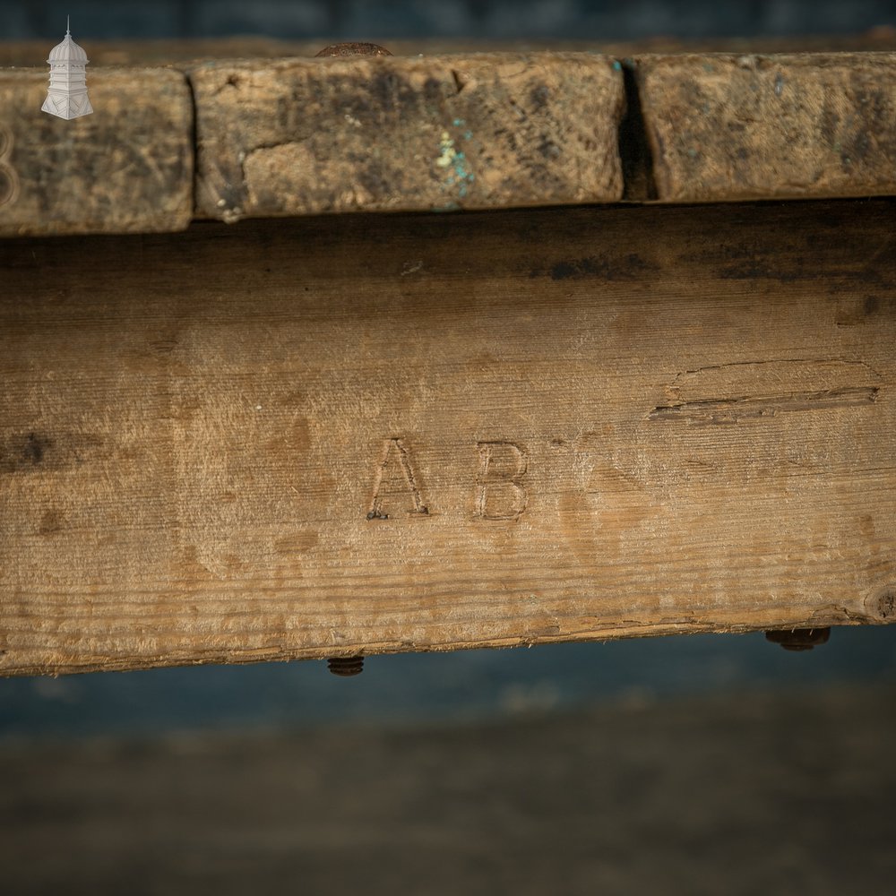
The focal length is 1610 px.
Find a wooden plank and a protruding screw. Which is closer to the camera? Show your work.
Wooden plank: at (405, 133), depth ≈ 40.3 cm
Protruding screw: at (354, 49), depth ≈ 44.9 cm
Compare the depths: 40.3 < 44.9
Answer: wooden plank
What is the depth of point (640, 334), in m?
0.47
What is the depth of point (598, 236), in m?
0.47
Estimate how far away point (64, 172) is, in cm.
39.3
